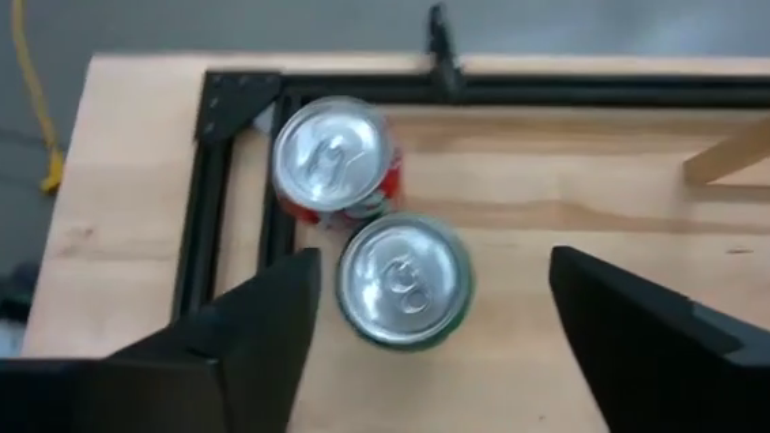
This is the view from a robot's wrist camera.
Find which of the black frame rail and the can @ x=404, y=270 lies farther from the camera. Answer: the black frame rail
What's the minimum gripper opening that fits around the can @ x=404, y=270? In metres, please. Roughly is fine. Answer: 0.06m
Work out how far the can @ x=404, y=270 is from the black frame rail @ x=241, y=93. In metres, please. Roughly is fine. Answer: 0.21m
